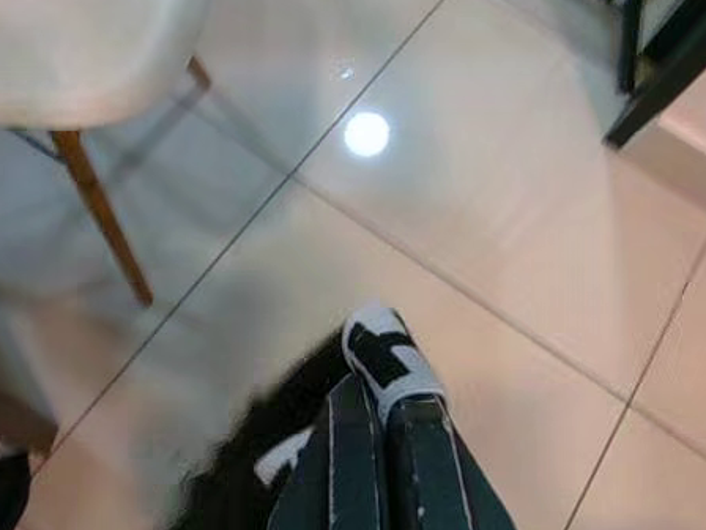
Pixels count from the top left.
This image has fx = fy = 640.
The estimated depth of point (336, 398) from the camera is 0.094 m.
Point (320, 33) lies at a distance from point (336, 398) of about 1.044 m.
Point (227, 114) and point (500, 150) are 0.423 m apart.
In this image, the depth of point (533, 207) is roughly 0.989 m.
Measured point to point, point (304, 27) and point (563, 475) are 0.780 m apart.
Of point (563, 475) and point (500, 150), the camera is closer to point (563, 475).
